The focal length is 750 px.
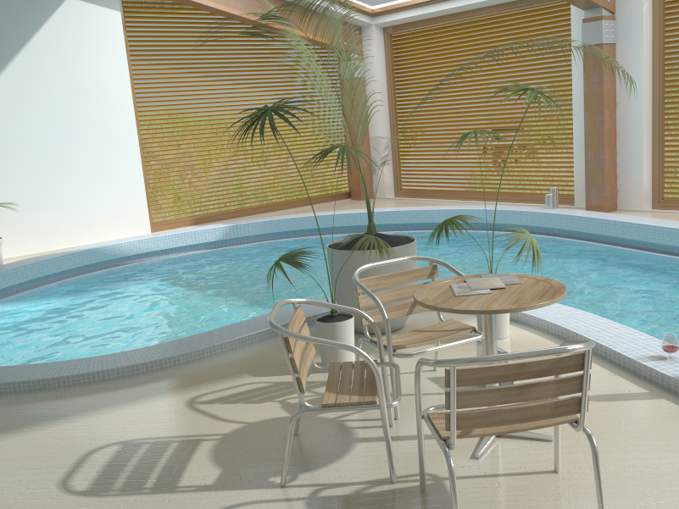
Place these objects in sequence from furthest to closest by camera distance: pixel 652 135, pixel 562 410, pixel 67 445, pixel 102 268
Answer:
pixel 102 268 > pixel 652 135 > pixel 67 445 > pixel 562 410

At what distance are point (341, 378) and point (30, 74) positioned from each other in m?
8.53

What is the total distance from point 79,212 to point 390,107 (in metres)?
5.72

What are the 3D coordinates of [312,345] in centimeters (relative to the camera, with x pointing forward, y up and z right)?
(370, -45, -13)

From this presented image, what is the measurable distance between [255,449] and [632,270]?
541 centimetres

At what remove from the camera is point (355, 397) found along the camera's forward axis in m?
3.26

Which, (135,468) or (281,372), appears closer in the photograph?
(135,468)

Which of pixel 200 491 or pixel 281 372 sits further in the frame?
pixel 281 372

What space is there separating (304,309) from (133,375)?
1.53m

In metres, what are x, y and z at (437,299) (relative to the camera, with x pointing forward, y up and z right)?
(3.40, -0.20, 0.45)

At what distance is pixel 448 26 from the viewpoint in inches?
491

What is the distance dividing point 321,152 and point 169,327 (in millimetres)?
3366

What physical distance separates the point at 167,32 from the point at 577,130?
21.3ft

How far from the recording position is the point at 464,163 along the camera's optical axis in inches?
502

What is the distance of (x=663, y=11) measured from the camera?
31.0ft

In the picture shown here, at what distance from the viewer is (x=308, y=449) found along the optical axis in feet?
11.9

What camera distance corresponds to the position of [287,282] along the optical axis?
8630 mm

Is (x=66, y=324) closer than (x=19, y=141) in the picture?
Yes

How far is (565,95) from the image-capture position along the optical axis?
10993 mm

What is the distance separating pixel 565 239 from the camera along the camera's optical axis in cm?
977

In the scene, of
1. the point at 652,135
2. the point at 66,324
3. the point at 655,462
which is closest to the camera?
the point at 655,462

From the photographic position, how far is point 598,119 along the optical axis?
981 centimetres

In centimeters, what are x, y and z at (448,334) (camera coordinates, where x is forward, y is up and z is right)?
(407, -43, 60)
